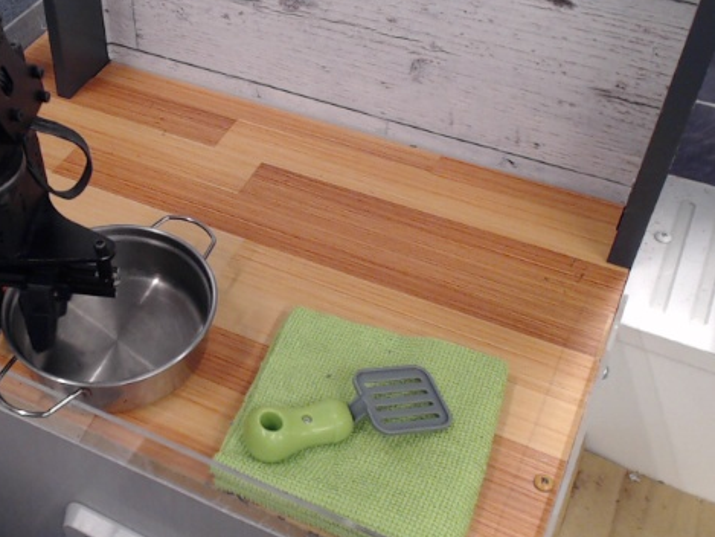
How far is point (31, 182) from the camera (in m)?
0.393
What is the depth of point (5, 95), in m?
0.332
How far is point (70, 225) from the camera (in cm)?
40.0
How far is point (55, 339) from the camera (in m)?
0.428
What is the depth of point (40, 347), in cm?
43.2
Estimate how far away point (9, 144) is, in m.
0.352
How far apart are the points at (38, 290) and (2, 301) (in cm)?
6.1
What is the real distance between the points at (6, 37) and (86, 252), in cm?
10.1
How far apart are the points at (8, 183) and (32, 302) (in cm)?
6.8
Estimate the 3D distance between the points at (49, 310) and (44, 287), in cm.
1.4
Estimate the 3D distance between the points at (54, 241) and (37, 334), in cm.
5.3
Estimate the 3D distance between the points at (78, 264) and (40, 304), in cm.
2.4
